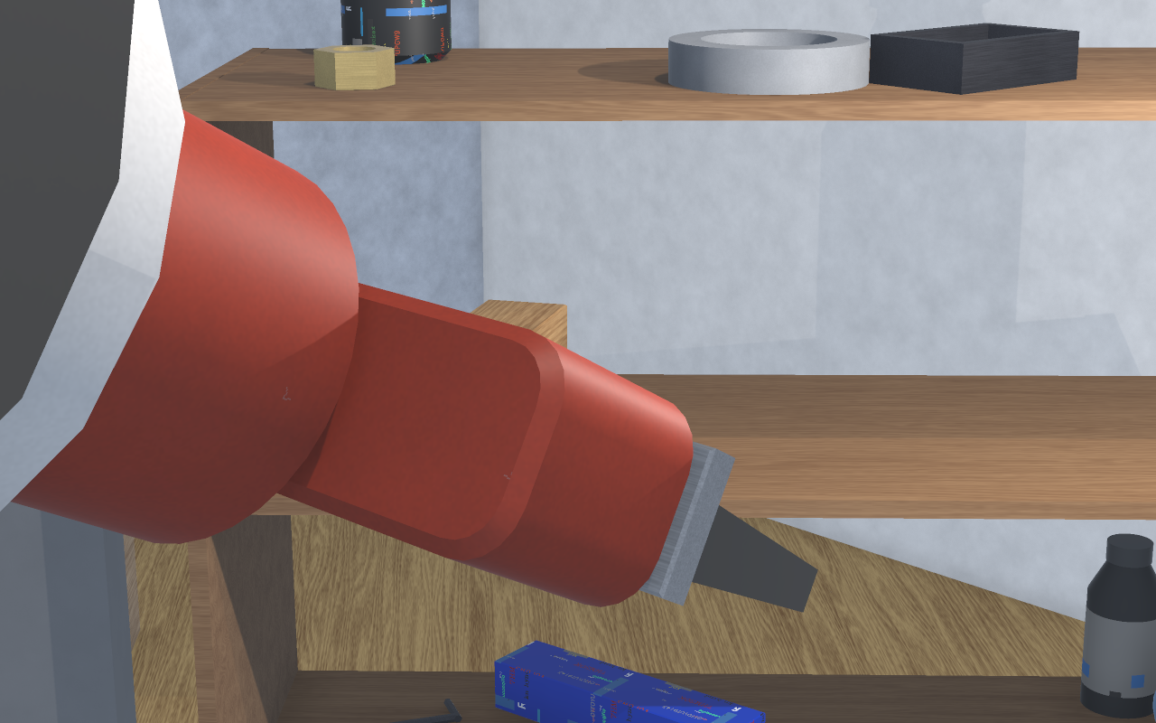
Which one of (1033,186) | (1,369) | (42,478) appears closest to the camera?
(1,369)

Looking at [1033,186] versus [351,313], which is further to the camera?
[1033,186]

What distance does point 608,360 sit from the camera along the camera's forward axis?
388.2cm

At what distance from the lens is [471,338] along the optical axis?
0.748ft

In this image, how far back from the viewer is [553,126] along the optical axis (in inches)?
152.50

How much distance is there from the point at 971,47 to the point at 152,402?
871mm

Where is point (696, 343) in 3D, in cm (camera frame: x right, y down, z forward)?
(22.6, -3.4, 369.2)

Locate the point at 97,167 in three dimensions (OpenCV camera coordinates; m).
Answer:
(-0.043, -0.017, 0.173)

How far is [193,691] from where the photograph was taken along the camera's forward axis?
2.917m

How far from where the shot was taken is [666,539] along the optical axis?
24.4 cm

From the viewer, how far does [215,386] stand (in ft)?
0.715

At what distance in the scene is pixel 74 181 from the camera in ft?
0.561

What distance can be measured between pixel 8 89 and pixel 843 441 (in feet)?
3.383

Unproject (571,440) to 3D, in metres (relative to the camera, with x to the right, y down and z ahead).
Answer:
(-0.001, 0.009, 0.223)

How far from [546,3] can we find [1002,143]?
109.0 centimetres

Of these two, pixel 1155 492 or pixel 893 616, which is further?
pixel 893 616

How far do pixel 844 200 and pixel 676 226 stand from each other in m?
0.415

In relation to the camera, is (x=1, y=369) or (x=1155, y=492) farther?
(x=1155, y=492)

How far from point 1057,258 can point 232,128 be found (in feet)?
7.041

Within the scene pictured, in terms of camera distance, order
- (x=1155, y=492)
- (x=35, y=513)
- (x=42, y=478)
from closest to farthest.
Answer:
(x=42, y=478), (x=1155, y=492), (x=35, y=513)

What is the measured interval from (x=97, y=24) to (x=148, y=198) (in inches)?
1.00

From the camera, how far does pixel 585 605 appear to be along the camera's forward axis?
3233 mm

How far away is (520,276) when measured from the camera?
13.228 ft
